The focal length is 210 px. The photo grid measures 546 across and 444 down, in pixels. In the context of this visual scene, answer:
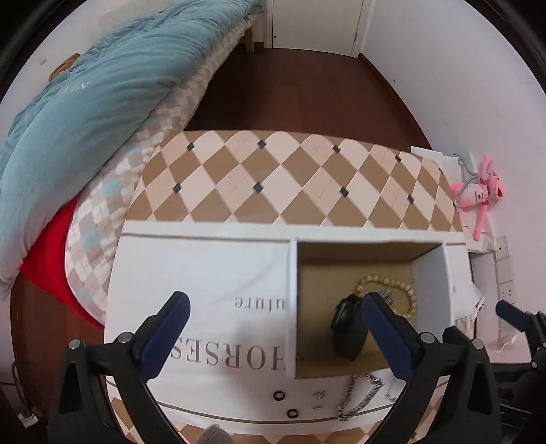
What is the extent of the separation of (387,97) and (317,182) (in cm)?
150.5

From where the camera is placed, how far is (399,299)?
22.4 cm

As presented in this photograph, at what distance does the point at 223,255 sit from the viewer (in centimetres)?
24.5

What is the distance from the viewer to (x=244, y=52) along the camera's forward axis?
139.4cm

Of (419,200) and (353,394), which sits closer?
(353,394)

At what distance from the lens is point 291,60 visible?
132.1 centimetres

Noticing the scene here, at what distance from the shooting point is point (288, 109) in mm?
1020

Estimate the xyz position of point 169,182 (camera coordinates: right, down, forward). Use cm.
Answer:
(-16.1, -7.5, 28.4)

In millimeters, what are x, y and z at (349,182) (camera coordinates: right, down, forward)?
(111, -72, 289)

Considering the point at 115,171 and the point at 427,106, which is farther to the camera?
the point at 427,106

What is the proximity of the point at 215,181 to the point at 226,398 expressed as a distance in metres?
0.28

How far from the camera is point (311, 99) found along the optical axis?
1073 mm

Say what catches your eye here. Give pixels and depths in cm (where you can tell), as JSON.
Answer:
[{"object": "teal quilt", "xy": [85, 102]}, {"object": "open white cardboard box", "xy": [292, 307], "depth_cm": 15.7}, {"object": "wooden bead bracelet", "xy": [389, 289]}, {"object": "black watch-like band", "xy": [346, 326]}, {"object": "thick silver chain", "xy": [358, 398]}]

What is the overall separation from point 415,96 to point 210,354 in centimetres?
153.0

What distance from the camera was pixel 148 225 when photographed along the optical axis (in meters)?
0.26

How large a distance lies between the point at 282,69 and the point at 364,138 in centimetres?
87.9

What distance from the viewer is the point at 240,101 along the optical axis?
41.08 inches

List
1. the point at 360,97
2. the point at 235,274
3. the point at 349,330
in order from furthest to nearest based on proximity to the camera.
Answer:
the point at 360,97, the point at 235,274, the point at 349,330
